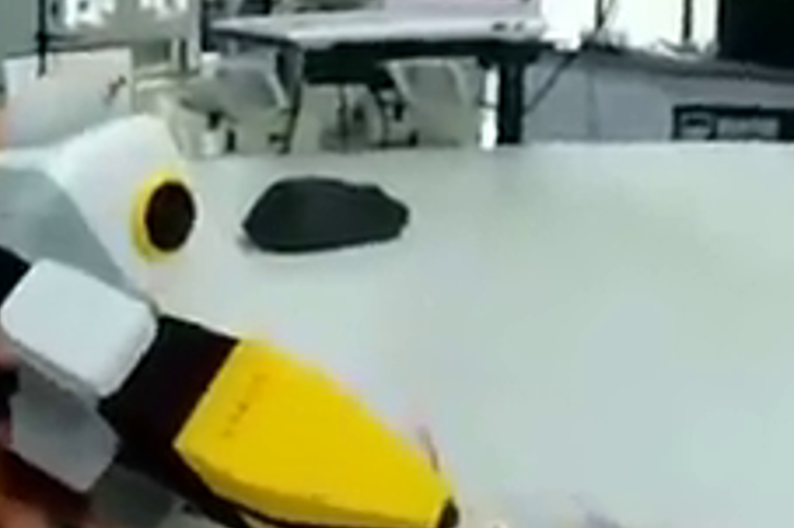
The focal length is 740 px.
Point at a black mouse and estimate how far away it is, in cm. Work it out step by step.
Location: (302, 218)
Opposite edges: (246, 215), (407, 215)
Size in pixels = 407 - 246 = 161 px
True size: about 9.8 cm
Distance = focal length * true size / size in pixels = 740 * 9.8 / 161 = 45.0 cm
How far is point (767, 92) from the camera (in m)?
2.25
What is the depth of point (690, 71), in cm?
226.7
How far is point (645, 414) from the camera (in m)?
0.27
